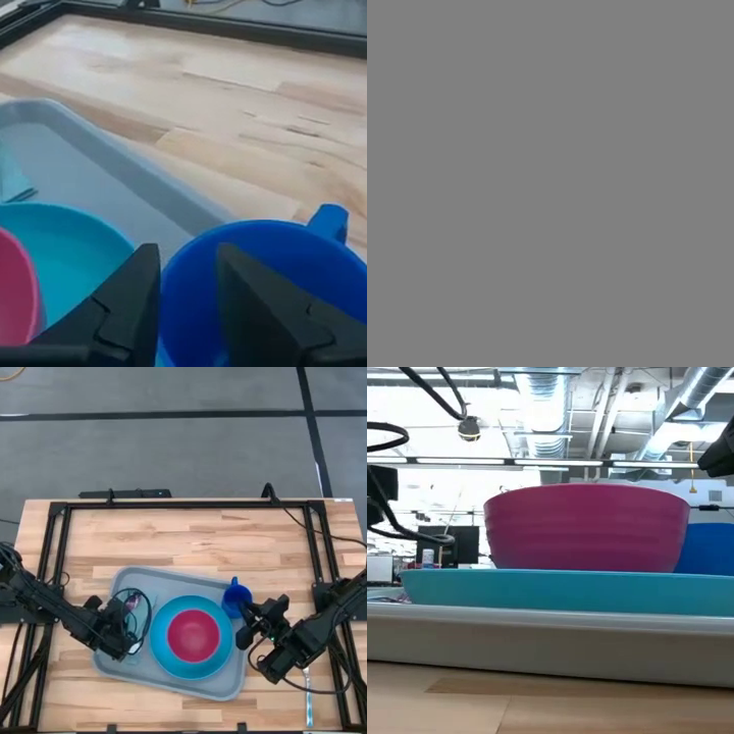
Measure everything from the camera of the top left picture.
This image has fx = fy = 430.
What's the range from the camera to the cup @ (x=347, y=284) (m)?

0.178

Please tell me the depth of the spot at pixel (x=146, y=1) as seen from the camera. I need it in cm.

66.1

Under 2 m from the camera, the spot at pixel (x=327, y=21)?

nope

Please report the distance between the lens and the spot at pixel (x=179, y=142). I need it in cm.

40.7

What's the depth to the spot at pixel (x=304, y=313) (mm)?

70

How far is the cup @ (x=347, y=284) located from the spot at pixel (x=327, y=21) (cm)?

276.1

